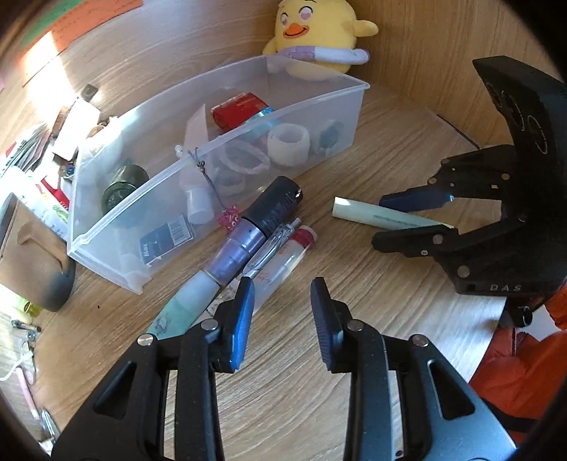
<question>By what amount is pixel 282,51 deeper than pixel 304,276, in cm? Digits only.</question>
<answer>9.7</answer>
<question>From where this photo was taken, how far away is pixel 330,227, in cm? Digits only.</question>
<answer>16.5</answer>
<question>please estimate depth for pixel 351,166
In cm, please. Digits only.</question>
<answer>19.8</answer>
<question>What's the range from the camera to pixel 326,239, in cm? Digits only.</question>
<answer>16.0</answer>
<question>Ranking pixel 341,283 and pixel 171,145 by distance from the camera, which comes out farther?</question>
<answer>pixel 171,145</answer>
